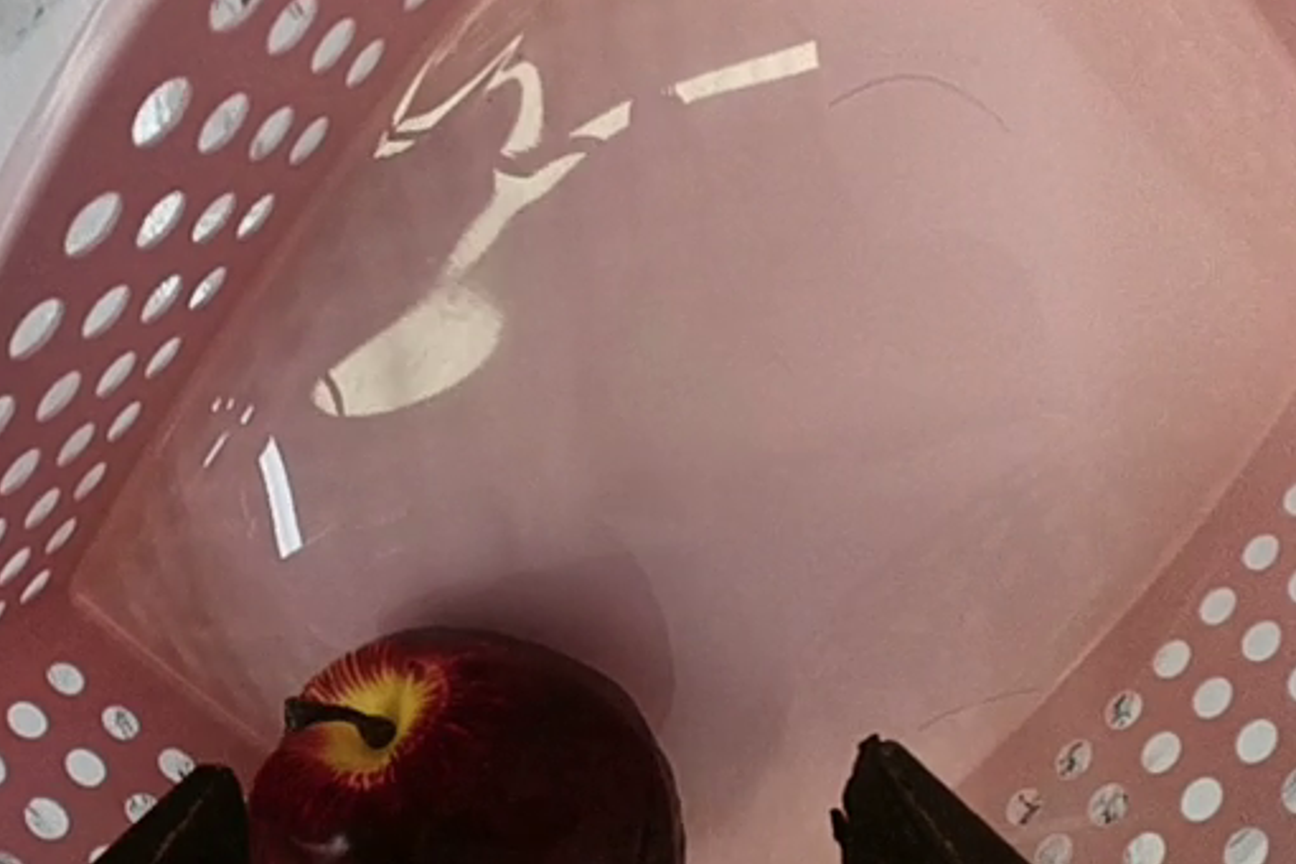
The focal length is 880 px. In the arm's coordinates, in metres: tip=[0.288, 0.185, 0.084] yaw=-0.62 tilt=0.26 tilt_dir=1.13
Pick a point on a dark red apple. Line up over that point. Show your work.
Dark red apple: pixel (466, 801)
Spot straight below the gripper: (546, 668)
Offset right in the picture: about -0.010 m
Offset up in the picture: about -0.012 m
Picture right, in the arm's axes = (cos(yaw), sin(yaw)) = (cos(-0.62), sin(-0.62)) = (0.814, -0.581)
Picture up, in the arm's axes = (-sin(yaw), cos(yaw)) = (0.581, 0.814)
Move = offset right * picture right + offset up * picture up = -0.010 * (0.814, -0.581) + (-0.012) * (0.581, 0.814) = (-0.015, -0.004) m
New position = tip + move = (0.288, 0.185) + (-0.015, -0.004) = (0.273, 0.181) m
Distance to move = sqrt((-0.015)^2 + (-0.004)^2) = 0.016 m
Already lined up (within 0.02 m)? 0.016 < 0.02, so yes
